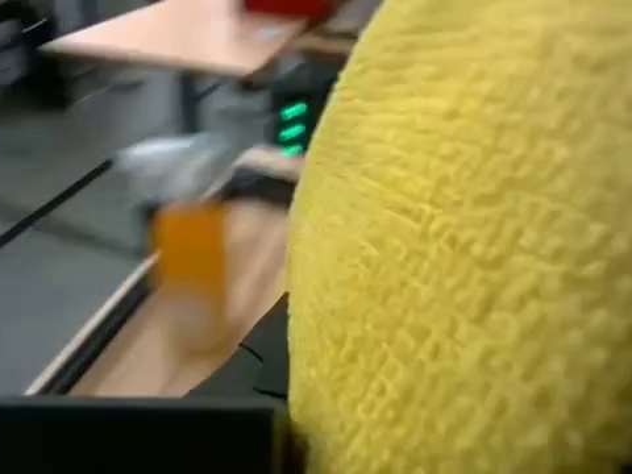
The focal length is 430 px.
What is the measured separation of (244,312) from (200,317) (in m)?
0.113

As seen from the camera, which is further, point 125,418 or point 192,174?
point 192,174

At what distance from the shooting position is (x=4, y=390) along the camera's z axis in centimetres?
136.2

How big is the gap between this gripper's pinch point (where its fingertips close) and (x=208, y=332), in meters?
0.390

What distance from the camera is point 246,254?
65.1cm

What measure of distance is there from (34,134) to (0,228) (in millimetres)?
1086

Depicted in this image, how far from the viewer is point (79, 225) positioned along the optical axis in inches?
82.60

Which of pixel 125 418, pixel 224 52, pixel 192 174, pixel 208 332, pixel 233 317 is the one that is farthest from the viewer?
pixel 224 52

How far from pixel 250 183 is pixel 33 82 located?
10.424ft

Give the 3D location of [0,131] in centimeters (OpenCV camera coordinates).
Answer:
(-221.7, -74.8, 278.9)

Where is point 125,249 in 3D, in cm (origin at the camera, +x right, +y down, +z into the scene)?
(-93.0, 6.1, 200.2)

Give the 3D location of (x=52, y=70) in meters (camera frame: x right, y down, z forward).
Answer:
(-1.968, -1.245, 2.997)

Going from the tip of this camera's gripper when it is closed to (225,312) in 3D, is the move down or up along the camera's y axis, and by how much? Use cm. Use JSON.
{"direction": "down", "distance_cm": 6.5}

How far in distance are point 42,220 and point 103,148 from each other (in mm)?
828

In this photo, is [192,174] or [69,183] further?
[69,183]

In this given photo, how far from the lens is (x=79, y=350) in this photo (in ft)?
1.510

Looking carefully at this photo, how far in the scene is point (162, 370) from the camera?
0.472 meters

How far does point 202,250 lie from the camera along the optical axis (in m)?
0.407

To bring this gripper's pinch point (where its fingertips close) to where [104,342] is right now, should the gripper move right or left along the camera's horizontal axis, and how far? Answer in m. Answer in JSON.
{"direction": "left", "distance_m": 0.252}

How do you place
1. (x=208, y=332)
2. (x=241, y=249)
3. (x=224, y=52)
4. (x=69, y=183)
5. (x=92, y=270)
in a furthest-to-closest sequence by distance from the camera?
(x=69, y=183)
(x=92, y=270)
(x=224, y=52)
(x=241, y=249)
(x=208, y=332)

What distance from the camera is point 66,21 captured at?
10.388 feet

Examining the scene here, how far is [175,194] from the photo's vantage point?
1.251 feet

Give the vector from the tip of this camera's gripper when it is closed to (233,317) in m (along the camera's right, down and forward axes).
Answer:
(-0.108, 0.086, 0.438)

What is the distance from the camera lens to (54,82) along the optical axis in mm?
3046

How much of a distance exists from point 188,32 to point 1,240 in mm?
1356

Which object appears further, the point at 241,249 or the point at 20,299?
the point at 20,299

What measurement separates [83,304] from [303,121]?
54.52 inches
